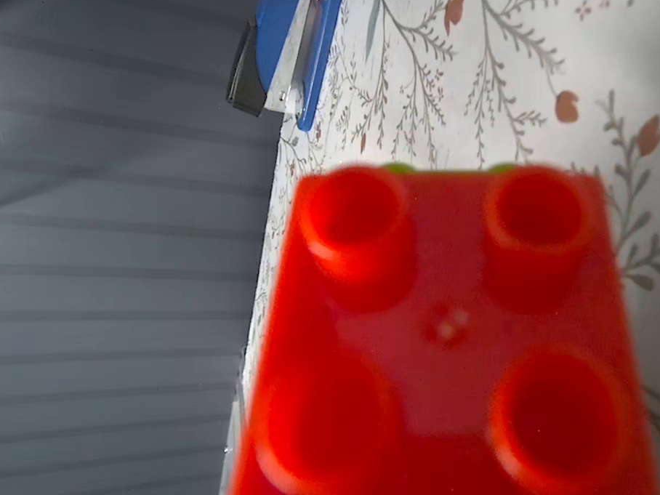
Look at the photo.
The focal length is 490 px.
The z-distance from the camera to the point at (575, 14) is 11 centimeters.
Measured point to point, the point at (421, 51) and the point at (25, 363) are 62 centimeters apart.
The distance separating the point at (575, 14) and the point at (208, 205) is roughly 53 centimeters.
